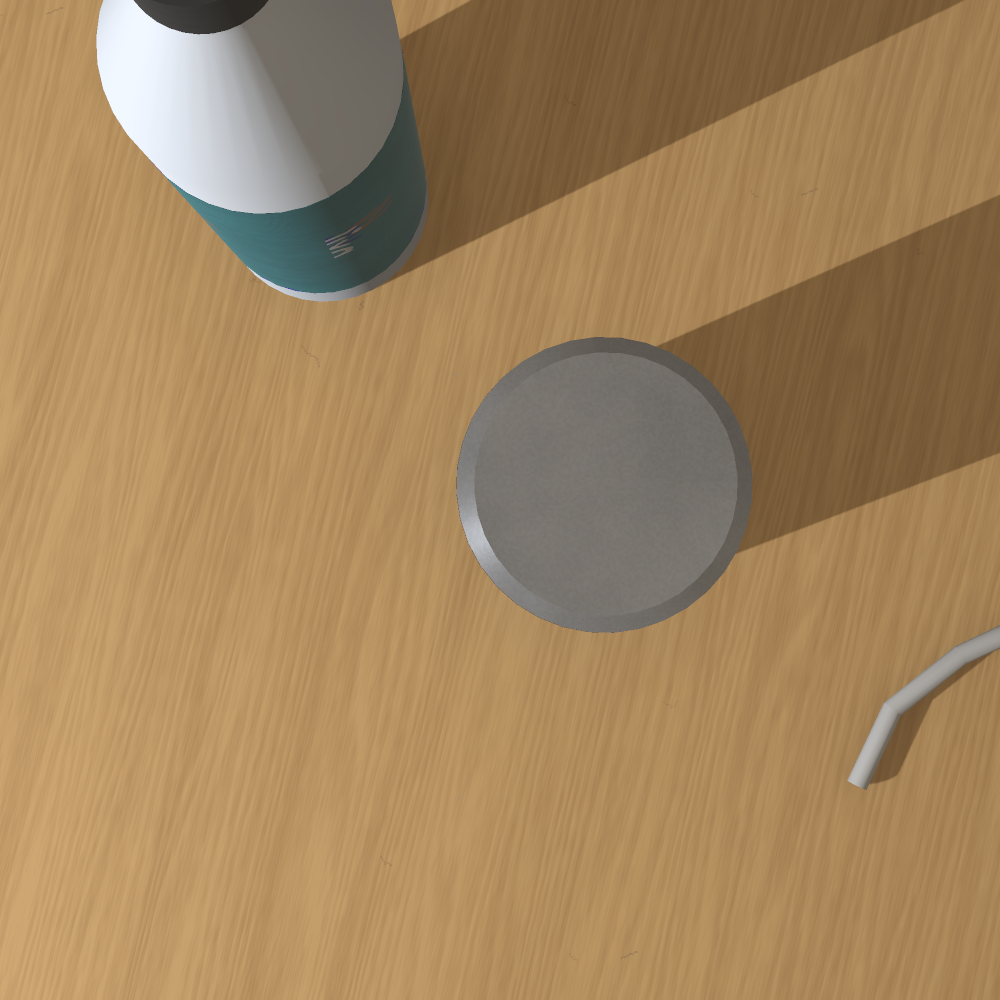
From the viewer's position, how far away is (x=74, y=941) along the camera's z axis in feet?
1.395

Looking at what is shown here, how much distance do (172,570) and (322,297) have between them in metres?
0.095

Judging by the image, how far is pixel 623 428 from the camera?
0.308m

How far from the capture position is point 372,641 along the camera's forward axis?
0.428m

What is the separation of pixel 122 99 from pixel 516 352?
0.553 ft

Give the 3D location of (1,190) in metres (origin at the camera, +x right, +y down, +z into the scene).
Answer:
(-0.154, -0.095, 0.432)

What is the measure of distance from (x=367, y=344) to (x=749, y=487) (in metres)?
0.160

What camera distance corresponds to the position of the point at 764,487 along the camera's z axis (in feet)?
1.411

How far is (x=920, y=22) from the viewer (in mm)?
434

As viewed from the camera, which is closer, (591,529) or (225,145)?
(225,145)

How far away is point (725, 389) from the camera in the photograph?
43.1 cm

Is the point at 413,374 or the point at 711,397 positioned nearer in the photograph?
the point at 711,397

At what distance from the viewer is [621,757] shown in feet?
1.402

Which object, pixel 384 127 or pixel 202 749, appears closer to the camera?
pixel 384 127

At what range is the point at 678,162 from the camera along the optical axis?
0.433m

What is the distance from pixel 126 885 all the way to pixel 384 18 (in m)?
0.271

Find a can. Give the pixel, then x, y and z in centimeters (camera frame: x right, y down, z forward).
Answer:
(604, 484), at (2.3, -0.3, 30.8)

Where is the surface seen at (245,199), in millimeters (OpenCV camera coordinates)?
(-55, -65, 302)
